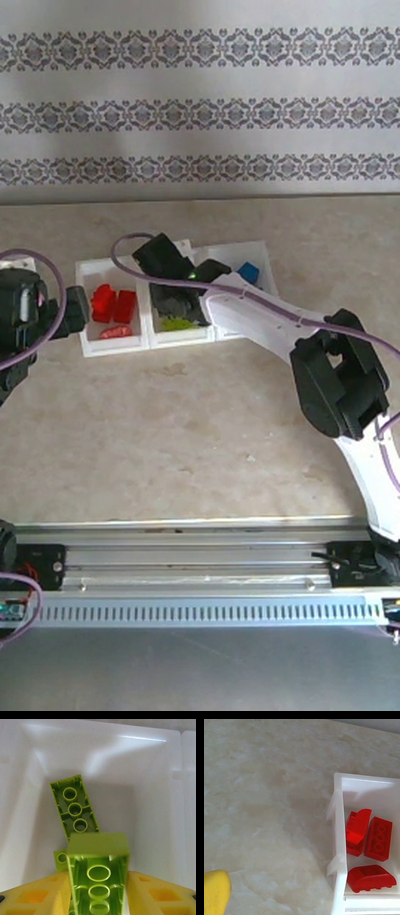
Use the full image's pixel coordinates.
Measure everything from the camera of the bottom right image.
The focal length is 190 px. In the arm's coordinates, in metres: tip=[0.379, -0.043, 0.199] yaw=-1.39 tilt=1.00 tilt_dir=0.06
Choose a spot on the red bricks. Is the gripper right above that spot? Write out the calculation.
Red bricks: pixel (378, 839)
Spot straight below the gripper: (297, 906)
Error right in the picture: about 0.116 m
Error up in the picture: about 0.094 m
Picture right, in the arm's axes = (cos(yaw), sin(yaw)) = (cos(-1.39), sin(-1.39)) = (0.180, -0.984)
Picture up, in the arm's axes = (-sin(yaw), cos(yaw)) = (0.984, 0.180)
Move = error right * picture right + error up * picture up = 0.116 * (0.180, -0.984) + 0.094 * (0.984, 0.180) = (0.113, -0.097) m
Goal = tip + move = (0.379, -0.043) + (0.113, -0.097) = (0.492, -0.140) m
Length of the move = sqrt(0.113^2 + (-0.097)^2) = 0.149 m
Lined up (within 0.02 m)? 0.149 >= 0.02, so no
